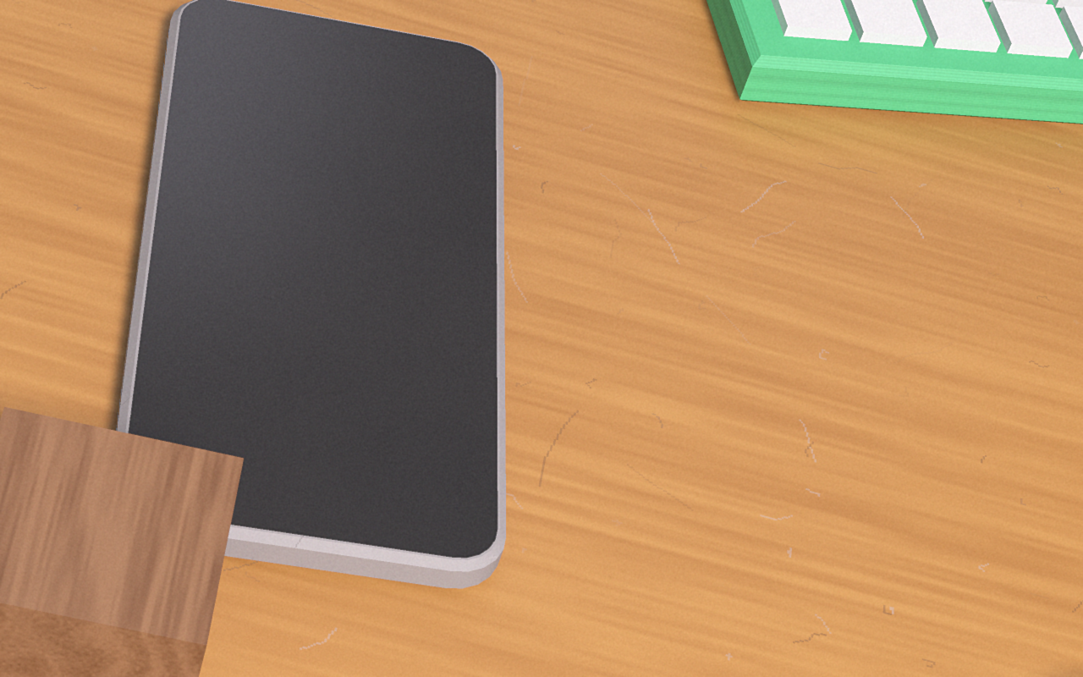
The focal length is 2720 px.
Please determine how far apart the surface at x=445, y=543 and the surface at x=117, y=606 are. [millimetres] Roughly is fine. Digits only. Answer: 86
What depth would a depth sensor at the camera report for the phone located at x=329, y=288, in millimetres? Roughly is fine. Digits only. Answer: 542
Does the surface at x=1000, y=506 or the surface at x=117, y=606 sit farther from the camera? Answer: surface at x=1000, y=506
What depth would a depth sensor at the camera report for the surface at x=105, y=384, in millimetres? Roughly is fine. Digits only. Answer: 521
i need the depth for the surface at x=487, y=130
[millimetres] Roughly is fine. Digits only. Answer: 588
